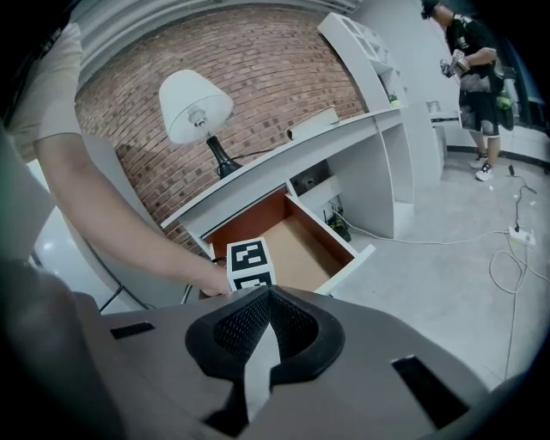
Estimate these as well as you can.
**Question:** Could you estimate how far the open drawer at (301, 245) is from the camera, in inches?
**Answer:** ~15.1 in

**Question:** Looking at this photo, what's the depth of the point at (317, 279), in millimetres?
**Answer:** ~306 mm

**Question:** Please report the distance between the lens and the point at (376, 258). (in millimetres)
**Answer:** ~641 mm

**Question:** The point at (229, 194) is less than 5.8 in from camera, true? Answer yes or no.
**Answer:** no

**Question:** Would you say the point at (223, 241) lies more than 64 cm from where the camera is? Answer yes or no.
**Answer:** no

